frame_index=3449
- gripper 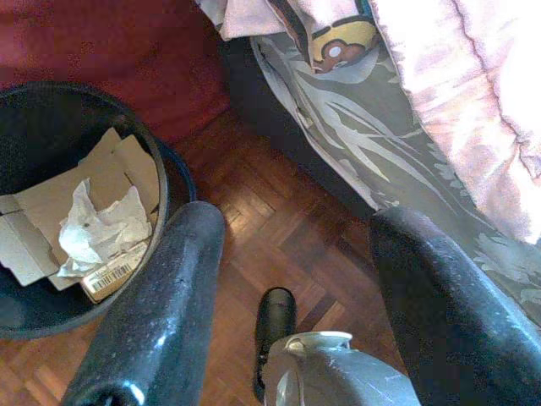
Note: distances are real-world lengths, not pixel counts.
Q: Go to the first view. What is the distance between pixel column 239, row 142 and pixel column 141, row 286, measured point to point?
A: roughly 0.668 meters
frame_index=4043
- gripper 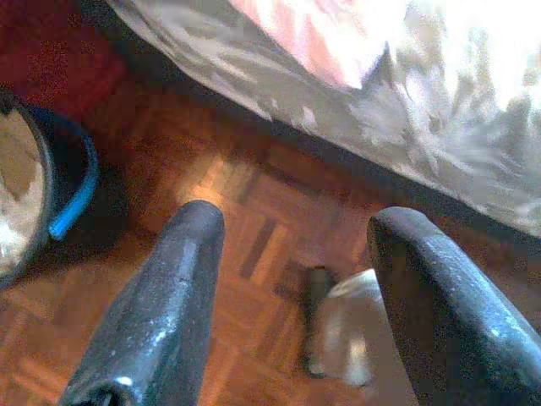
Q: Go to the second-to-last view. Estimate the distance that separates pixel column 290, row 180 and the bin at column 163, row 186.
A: roughly 0.346 meters
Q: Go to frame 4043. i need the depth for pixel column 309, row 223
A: roughly 0.680 meters
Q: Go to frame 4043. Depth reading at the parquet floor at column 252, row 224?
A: roughly 0.686 meters
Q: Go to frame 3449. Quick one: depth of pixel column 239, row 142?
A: roughly 0.714 meters
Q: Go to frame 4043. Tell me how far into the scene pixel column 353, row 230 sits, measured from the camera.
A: roughly 0.673 meters
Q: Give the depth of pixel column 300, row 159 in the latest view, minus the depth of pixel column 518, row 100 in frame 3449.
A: 0.442 meters
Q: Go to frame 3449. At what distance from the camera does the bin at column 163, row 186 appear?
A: roughly 0.395 meters
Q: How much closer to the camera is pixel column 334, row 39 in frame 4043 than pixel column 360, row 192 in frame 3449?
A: 0.205 meters
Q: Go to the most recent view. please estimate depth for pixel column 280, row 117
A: roughly 0.500 meters
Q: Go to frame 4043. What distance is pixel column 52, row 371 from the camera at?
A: roughly 0.700 meters
